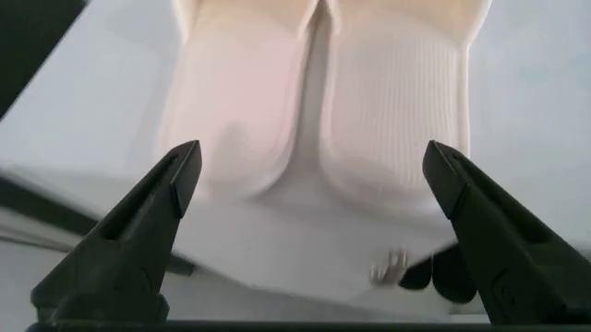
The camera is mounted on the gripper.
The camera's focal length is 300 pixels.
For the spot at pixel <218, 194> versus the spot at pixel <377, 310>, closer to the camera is the spot at pixel <218, 194>.
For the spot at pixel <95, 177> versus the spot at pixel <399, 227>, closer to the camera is the spot at pixel <399, 227>.
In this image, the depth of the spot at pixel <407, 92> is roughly 22.7cm.
